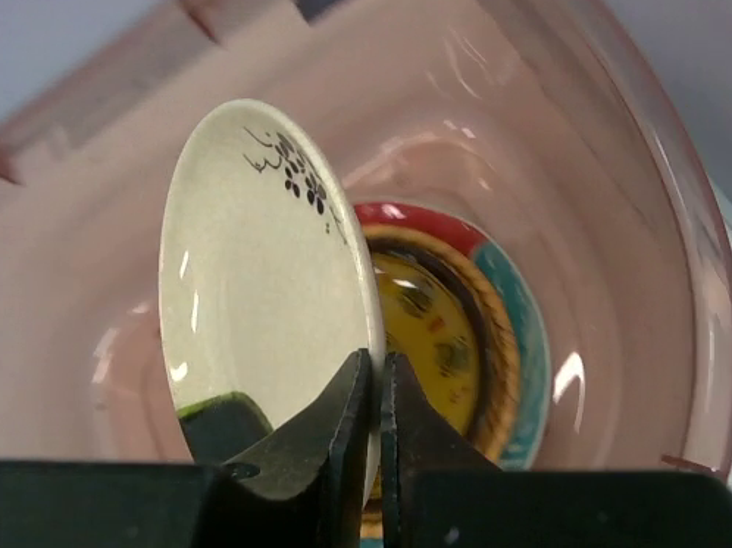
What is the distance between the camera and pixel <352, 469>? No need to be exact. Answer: 8 centimeters.
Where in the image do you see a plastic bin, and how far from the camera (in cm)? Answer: <623, 237>, 33 centimeters
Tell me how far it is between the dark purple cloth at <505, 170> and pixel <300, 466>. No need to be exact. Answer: Not in this picture.
